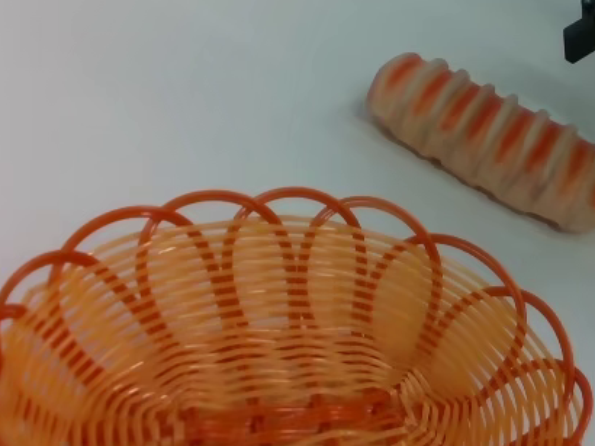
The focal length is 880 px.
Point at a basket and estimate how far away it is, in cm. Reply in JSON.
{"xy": [543, 376], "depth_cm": 30.9}
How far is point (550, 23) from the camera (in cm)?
69.2
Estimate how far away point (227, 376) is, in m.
0.288
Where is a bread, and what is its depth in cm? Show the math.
Position in the image: (497, 141)
Endpoints: (473, 188), (518, 103)
Size in pixels = sqrt((518 - 473)**2 + (188 - 103)**2) = 96 px
Real size ~ 5.2 cm
Depth = focal length * real size / size in pixels = 880 * 5.2 / 96 = 47.7 cm
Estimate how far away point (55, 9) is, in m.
0.449
